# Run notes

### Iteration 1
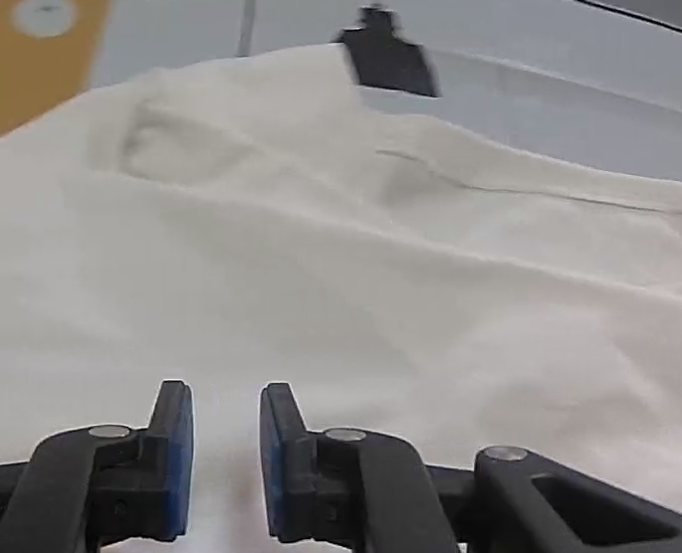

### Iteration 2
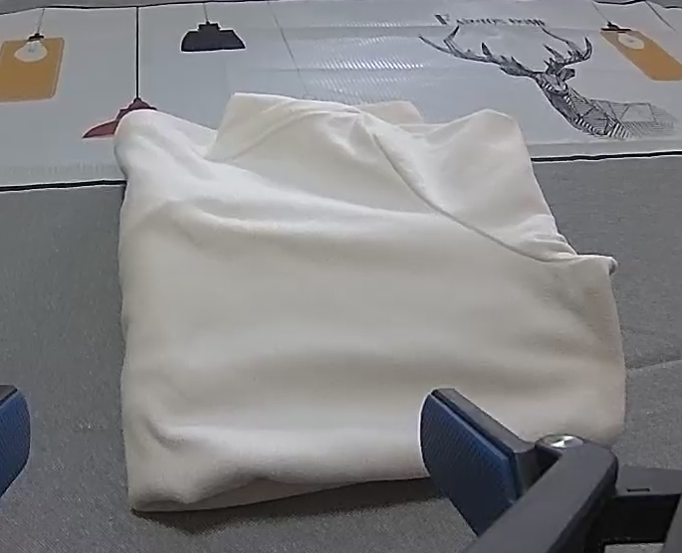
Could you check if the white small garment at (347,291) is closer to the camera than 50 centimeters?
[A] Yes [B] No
[A] Yes
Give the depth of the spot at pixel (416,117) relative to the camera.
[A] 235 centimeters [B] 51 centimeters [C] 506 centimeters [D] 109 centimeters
[B] 51 centimeters
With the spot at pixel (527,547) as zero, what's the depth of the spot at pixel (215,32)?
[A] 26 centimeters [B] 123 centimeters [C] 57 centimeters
[C] 57 centimeters
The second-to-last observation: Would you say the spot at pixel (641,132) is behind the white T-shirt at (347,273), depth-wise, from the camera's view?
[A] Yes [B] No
[A] Yes
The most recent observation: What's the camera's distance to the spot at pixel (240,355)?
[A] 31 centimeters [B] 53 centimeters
[A] 31 centimeters
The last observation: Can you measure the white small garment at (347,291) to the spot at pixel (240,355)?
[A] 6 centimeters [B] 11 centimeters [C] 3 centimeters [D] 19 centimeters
[A] 6 centimeters
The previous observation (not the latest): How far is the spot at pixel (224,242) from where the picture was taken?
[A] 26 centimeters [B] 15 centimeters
[A] 26 centimeters
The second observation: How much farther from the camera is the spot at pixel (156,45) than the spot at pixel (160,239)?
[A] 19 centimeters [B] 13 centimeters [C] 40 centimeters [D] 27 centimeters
[D] 27 centimeters
